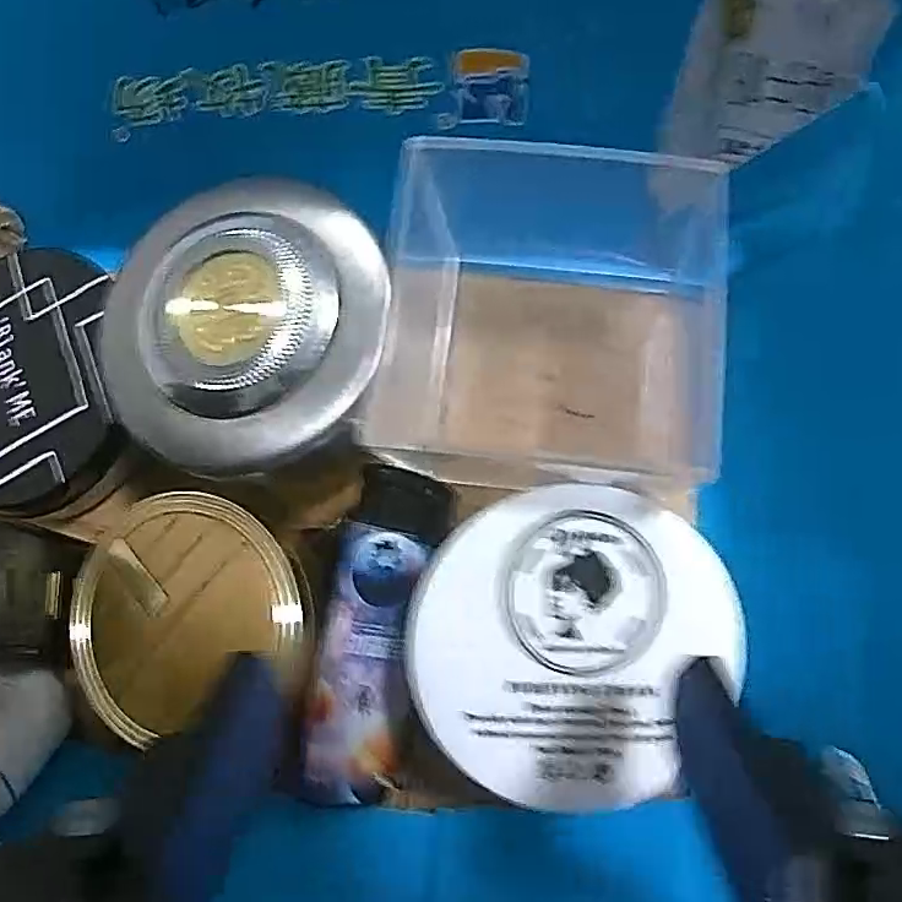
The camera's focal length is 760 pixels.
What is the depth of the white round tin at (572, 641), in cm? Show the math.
Physical span ≈ 6.6 cm
Opposite edges: (482, 790), (656, 506)
Span in the image = √((656 − 482)² + (790 − 506)²) = 333 px
Depth = focal length × physical span / span in the image = 760 × 6.6 / 333 = 15.1 cm
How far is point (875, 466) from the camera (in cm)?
14.2
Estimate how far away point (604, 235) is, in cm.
18.2
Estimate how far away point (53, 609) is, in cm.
16.0
